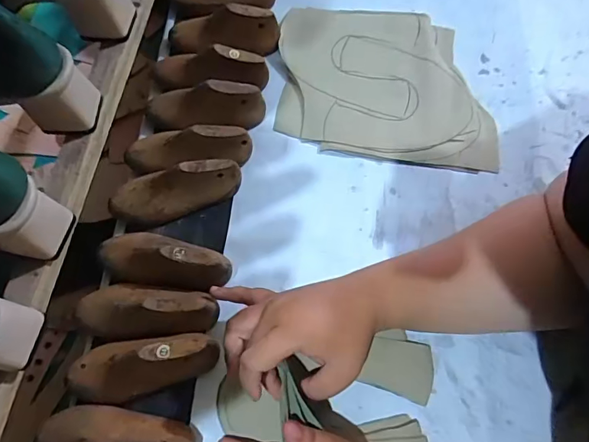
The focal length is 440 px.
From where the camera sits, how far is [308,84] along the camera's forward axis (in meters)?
0.54

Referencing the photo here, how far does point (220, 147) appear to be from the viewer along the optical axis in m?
0.47

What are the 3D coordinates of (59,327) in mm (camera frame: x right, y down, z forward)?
(-305, 138, 566)

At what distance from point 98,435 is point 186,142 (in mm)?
282

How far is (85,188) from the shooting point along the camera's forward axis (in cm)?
38.6

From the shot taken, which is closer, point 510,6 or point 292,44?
point 292,44

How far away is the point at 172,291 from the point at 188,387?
0.297ft

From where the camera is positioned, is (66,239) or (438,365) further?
(438,365)

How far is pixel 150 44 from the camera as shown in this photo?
0.74 m

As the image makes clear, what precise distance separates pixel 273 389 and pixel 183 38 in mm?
426

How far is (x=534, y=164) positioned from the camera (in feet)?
1.65

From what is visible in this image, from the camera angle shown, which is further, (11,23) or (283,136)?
(283,136)

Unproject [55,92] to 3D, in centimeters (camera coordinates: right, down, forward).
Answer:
(-19.1, -10.3, 34.8)

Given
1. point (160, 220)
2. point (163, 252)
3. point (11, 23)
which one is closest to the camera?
point (11, 23)

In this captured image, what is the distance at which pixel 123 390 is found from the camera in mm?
391

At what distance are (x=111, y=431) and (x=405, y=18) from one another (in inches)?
22.47

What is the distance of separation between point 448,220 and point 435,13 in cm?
29.2

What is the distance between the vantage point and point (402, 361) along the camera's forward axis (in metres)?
0.42

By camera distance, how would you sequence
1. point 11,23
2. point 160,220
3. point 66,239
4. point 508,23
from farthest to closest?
1. point 508,23
2. point 160,220
3. point 66,239
4. point 11,23

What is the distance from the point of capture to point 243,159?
19.35 inches

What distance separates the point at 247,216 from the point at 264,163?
0.07 meters

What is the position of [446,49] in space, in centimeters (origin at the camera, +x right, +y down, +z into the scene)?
(19.5, -21.9, 55.9)

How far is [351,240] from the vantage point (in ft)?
1.53
